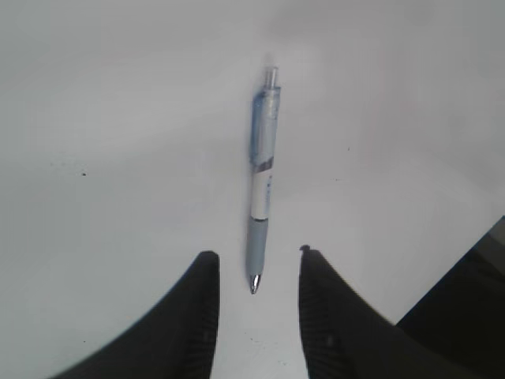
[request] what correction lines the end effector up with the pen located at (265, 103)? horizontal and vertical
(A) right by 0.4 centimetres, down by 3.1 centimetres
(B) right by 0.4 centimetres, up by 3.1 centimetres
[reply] (B) right by 0.4 centimetres, up by 3.1 centimetres
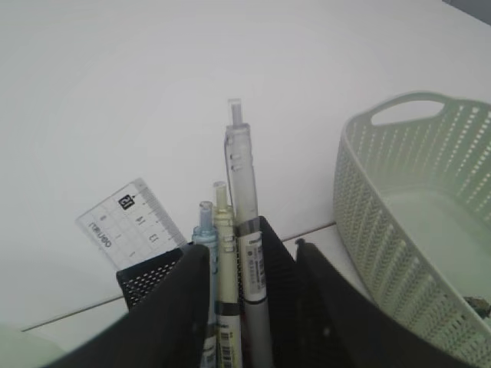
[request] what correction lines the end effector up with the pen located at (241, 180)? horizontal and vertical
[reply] left by 0.5 centimetres, up by 1.1 centimetres
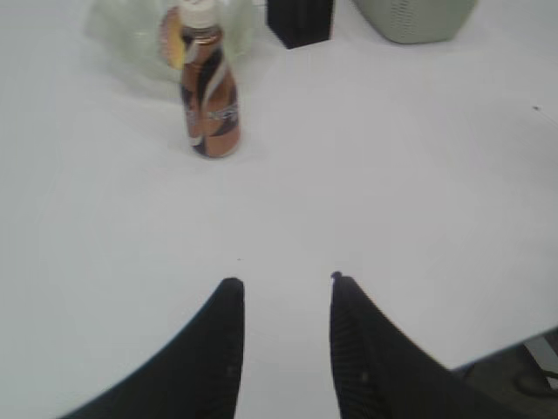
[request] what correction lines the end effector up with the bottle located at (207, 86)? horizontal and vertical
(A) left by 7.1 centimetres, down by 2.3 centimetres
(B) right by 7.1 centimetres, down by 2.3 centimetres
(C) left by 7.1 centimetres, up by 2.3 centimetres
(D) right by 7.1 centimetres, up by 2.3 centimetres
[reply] (C) left by 7.1 centimetres, up by 2.3 centimetres
